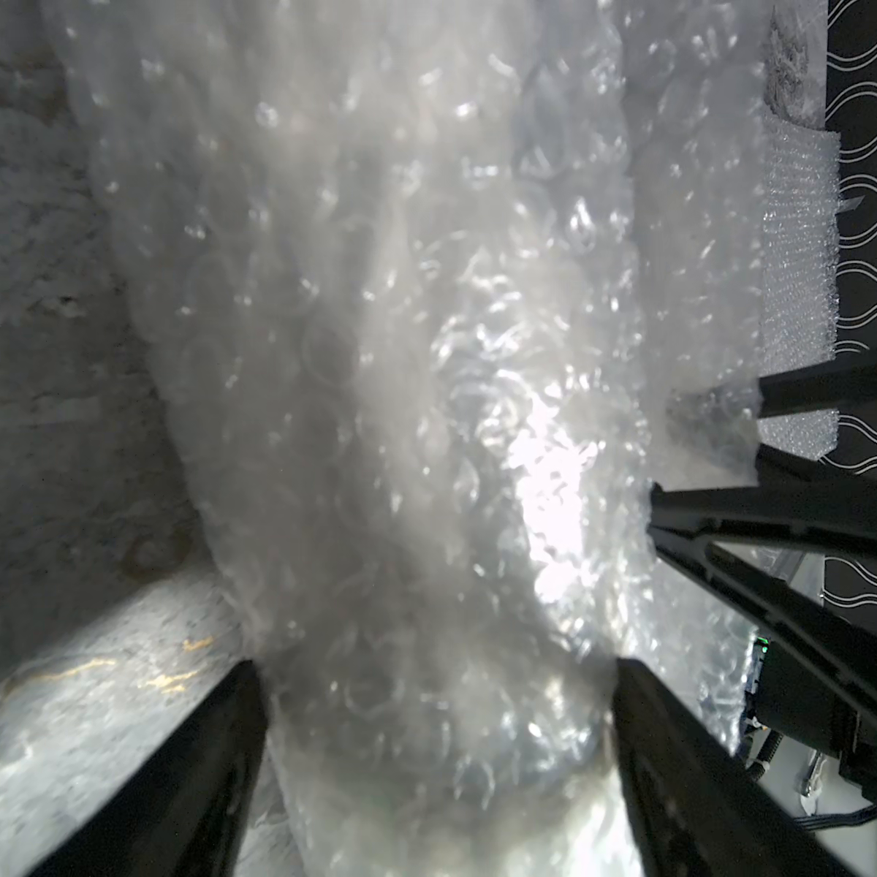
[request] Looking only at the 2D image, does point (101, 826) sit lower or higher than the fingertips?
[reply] lower
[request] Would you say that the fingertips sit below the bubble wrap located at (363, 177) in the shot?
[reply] yes
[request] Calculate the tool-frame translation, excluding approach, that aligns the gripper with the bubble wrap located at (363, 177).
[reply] 1.1 centimeters left; 8.6 centimeters up
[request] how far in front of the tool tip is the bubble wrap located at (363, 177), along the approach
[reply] 0.8 centimeters
